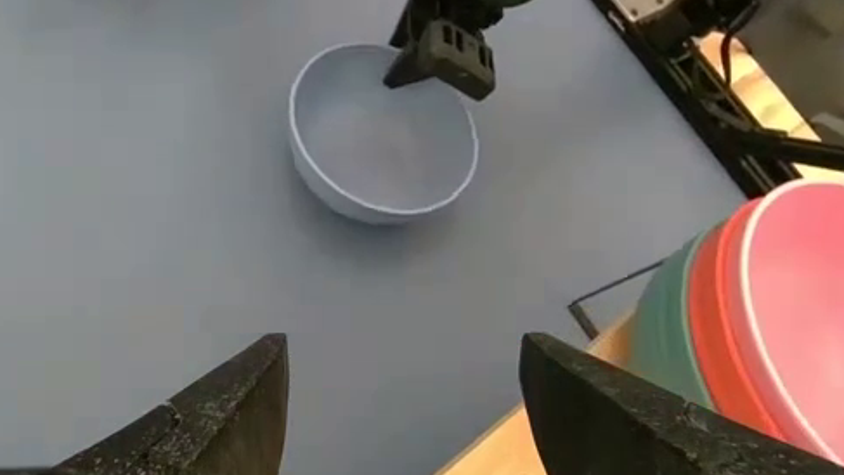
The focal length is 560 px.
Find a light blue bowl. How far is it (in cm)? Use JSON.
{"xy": [385, 151], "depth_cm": 50.1}
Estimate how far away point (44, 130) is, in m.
0.411
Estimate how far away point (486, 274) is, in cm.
49.3
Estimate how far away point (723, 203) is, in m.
0.623
